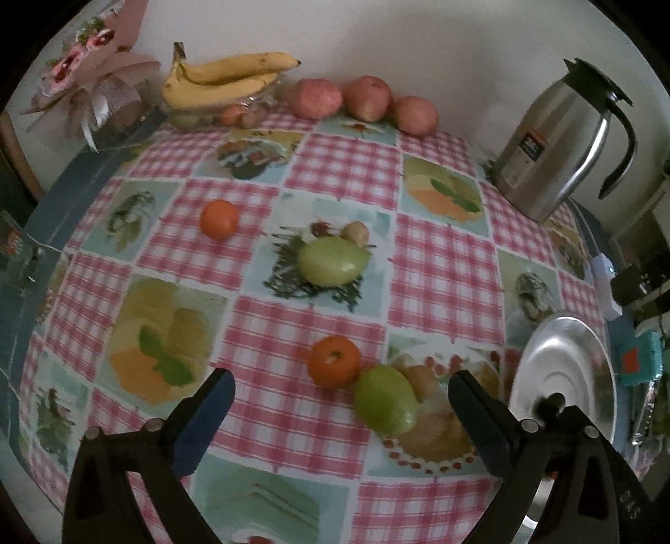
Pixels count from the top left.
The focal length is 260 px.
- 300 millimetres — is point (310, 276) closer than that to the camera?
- Yes
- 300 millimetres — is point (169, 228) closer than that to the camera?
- Yes
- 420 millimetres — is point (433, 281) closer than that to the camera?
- Yes
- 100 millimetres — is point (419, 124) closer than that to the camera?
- No
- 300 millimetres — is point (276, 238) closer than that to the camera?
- Yes
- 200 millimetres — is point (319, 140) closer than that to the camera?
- No
